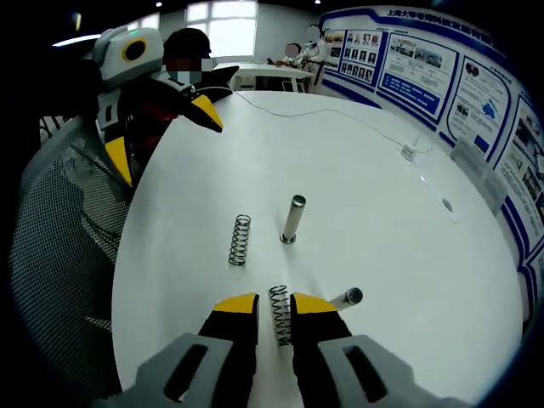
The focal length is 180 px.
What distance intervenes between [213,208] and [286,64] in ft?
9.610

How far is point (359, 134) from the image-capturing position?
0.406m

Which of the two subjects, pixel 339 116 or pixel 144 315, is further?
pixel 339 116

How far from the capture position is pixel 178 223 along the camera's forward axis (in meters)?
0.183

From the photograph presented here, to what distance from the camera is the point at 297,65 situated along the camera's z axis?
200.1 centimetres

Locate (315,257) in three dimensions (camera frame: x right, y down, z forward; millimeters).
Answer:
(41, 48, 175)

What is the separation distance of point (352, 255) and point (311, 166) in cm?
15.7

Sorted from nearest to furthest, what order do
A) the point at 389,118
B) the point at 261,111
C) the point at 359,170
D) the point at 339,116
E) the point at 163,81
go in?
the point at 163,81, the point at 359,170, the point at 261,111, the point at 339,116, the point at 389,118

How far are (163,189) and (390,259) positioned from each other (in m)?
0.308

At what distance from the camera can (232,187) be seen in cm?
22.8

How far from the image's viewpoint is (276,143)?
315mm

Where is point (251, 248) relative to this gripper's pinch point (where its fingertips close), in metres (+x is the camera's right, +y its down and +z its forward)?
(-0.028, -0.023, 0.049)

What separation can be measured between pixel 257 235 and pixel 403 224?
0.209 m

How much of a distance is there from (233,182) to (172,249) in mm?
117

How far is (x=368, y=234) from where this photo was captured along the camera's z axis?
0.199m

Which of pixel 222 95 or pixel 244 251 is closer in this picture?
pixel 244 251

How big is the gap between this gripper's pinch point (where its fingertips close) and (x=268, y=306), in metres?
0.027

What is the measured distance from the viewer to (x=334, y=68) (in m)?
2.709

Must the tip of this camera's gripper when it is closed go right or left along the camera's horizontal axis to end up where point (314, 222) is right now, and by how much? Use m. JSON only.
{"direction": "right", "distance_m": 0.042}

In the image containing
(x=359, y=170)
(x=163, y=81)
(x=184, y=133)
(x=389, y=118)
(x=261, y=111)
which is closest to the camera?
(x=163, y=81)

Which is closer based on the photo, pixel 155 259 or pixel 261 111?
pixel 155 259

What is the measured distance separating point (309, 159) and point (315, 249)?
16.7 centimetres

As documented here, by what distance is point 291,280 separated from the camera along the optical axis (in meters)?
0.157

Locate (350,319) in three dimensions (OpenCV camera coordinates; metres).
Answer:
(0.070, 0.101, 0.133)

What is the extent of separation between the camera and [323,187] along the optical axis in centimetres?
24.6

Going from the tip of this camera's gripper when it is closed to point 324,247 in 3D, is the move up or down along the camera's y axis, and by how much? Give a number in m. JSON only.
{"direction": "up", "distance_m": 0.021}

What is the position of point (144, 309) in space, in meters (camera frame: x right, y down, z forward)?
(-0.123, 0.094, 0.115)
